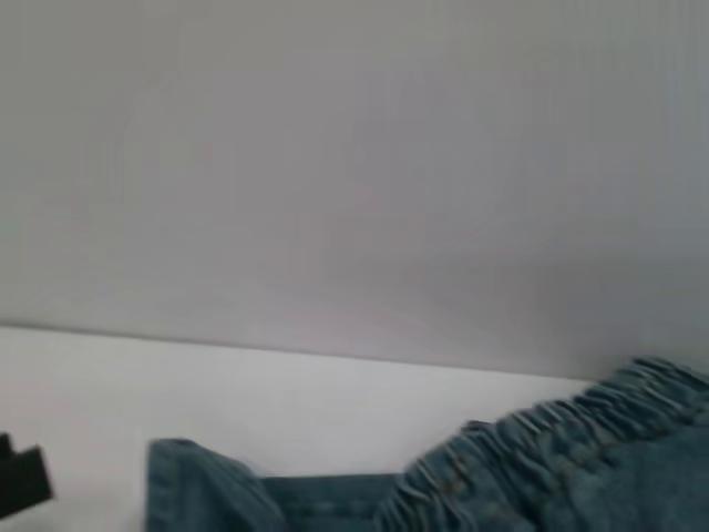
Prompt: Depth check: which is nearer the camera, pixel <100, 234> or the ruched waist near <555, 442>? Use a full sentence.
Response: When pixel <100, 234> and the ruched waist near <555, 442> are compared by distance to the camera, the closer is the ruched waist near <555, 442>.

Prompt: Find the real distance, not the image one, between pixel <60, 275> and pixel <167, 405>. Use a full sentence.
Response: The actual distance between pixel <60, 275> and pixel <167, 405> is close to 0.130 m.

Prompt: For this image, is the camera closer to pixel <60, 275> or not, when compared with pixel <615, 362>?
Response: nope

Prompt: is pixel <93, 26> nearer to camera compared to pixel <112, 427>
Response: yep

Prompt: What is the depth value of pixel <205, 407>? Use a full sentence.
Response: Pixel <205, 407> has a depth from the camera of 0.418 m.

